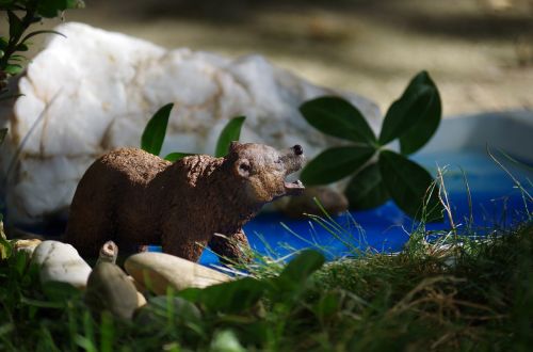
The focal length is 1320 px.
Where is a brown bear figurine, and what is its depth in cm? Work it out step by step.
Position in the image: (178, 200)
Endpoints: (69, 217), (300, 182)
Size in pixels = sqrt((300 - 69)^2 + (217 - 182)^2) = 234 px
Actual size ≈ 10.5 cm
Distance = focal length * actual size / size in pixels = 1320 * 10.5 / 234 = 59.2 cm
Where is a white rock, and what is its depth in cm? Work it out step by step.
Position in the image: (170, 272)
Endpoints: (124, 266), (229, 280)
Size in pixels = sqrt((229 - 124)^2 + (280 - 266)^2) = 106 px
Actual size ≈ 4.5 cm
Distance = focal length * actual size / size in pixels = 1320 * 4.5 / 106 = 56.0 cm
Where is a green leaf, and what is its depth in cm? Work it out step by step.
Position in the image: (227, 296)
Endpoints: (179, 296), (265, 290)
Size in pixels = sqrt((265 - 179)^2 + (296 - 290)^2) = 86 px
Actual size ≈ 3.5 cm
Distance = focal length * actual size / size in pixels = 1320 * 3.5 / 86 = 53.7 cm
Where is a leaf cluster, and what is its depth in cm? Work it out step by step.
Position in the image: (373, 152)
Endpoints: (303, 115), (431, 176)
Size in pixels = sqrt((431 - 303)^2 + (176 - 115)^2) = 142 px
Actual size ≈ 8.2 cm
Distance = focal length * actual size / size in pixels = 1320 * 8.2 / 142 = 76.2 cm
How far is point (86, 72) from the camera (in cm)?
81.8
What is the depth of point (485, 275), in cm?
55.4
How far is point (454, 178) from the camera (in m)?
0.87
